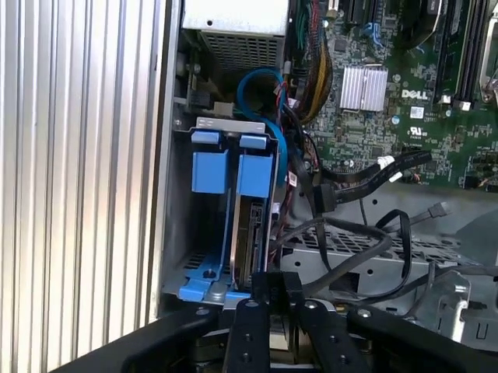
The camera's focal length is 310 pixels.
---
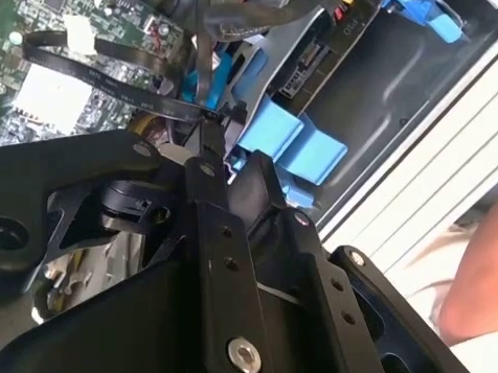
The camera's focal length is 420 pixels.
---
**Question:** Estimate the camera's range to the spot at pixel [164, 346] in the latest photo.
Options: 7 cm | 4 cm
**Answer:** 7 cm

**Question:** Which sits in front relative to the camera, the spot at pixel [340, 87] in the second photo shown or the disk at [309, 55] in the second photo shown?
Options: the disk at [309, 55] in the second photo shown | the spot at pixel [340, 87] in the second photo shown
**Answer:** the disk at [309, 55] in the second photo shown

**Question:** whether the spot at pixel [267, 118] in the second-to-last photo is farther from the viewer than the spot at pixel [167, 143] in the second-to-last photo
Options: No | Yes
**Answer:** Yes

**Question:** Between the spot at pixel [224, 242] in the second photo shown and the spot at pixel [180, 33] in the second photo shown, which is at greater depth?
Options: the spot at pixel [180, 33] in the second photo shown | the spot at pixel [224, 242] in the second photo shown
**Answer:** the spot at pixel [180, 33] in the second photo shown

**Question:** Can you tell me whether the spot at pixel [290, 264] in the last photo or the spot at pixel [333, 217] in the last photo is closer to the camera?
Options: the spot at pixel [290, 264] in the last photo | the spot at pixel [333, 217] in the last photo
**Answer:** the spot at pixel [290, 264] in the last photo

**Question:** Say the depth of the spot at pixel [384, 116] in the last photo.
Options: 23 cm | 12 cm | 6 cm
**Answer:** 23 cm

